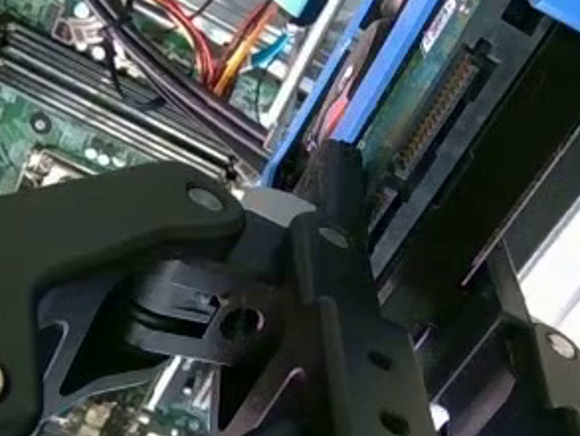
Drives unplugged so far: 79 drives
Does pixel 46,401 appear closer to the camera than pixel 495,353 in this picture?
Answer: yep
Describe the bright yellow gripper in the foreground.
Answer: The gripper is black, not yellow.
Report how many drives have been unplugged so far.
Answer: 79 drives
Give the range difference of pixel 295,12 relative to the point at 448,48. Use millimeters.
Answer: 85 mm
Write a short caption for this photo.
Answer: Black gripper inside an opened computer
How far is pixel 495,353 from the point at 448,48? Use millimeters.
Answer: 52 mm
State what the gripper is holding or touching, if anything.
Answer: The gripper's tip is at a blue-edged part inside the computer, but whether it's gripping it isn't clear.
What depth does the camera see pixel 250,125 at? Use millimeters.
Answer: 351 mm
